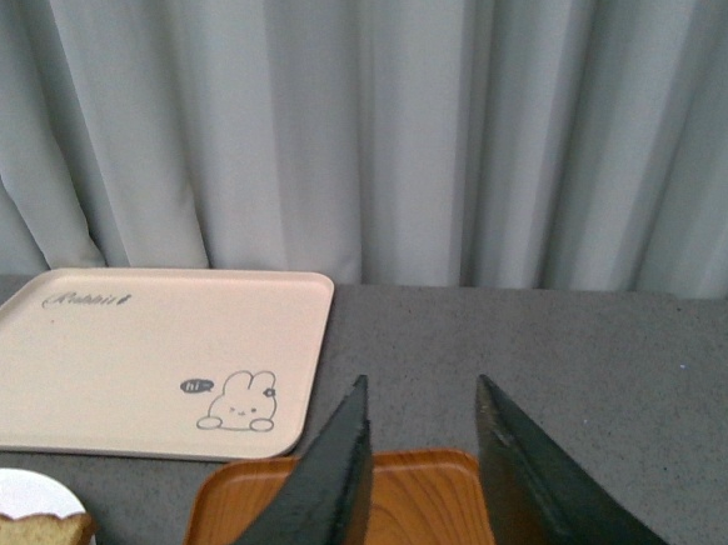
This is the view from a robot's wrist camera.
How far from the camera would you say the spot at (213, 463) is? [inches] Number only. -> 16.0
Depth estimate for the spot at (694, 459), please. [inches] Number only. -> 15.5
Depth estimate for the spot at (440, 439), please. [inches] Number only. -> 16.4
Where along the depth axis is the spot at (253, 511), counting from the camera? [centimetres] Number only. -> 36.4
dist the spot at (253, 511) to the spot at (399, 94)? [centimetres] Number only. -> 40.0
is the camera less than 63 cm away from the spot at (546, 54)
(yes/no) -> Yes.
